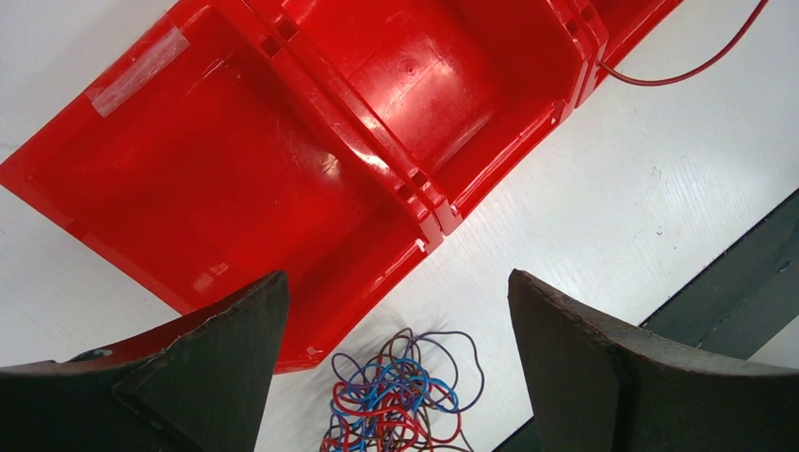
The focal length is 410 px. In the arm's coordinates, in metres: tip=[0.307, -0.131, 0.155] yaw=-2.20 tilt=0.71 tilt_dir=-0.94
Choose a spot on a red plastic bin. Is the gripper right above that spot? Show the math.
Red plastic bin: at (292, 138)
Spot straight below the gripper: (352, 217)
Error right in the picture ≈ -0.037 m
Error up in the picture ≈ 0.051 m
Picture right, in the arm's axes = (cos(yaw), sin(yaw)) = (cos(-2.20), sin(-2.20)) = (-0.589, -0.808)
Picture up, in the arm's axes = (-sin(yaw), cos(yaw)) = (0.808, -0.589)
Move = error right * picture right + error up * picture up = -0.037 * (-0.589, -0.808) + 0.051 * (0.808, -0.589) = (0.063, 0.000) m
Target = tip + move = (0.307, -0.131) + (0.063, 0.000) = (0.370, -0.131) m
Distance to move = sqrt(0.063^2 + 0.000^2) = 0.063 m
Lined up (within 0.02 m)? 0.063 >= 0.02, so no
